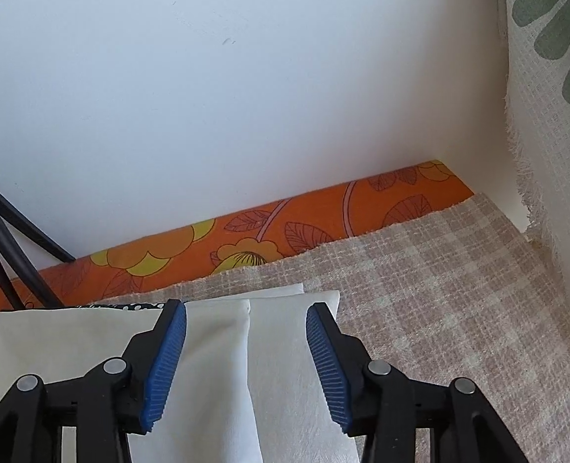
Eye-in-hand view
**Depth estimate for the spot at <104, 195>, please.**
28 centimetres

**From the camera's point of view, is the spot at <355, 15> or the flattened garment at <212, 364> farther away?**
the spot at <355, 15>

**From the flattened garment at <212, 364>, how far is the spot at <31, 204>?**
28 centimetres

**depth from camera for the spot at <393, 196>**
35 centimetres

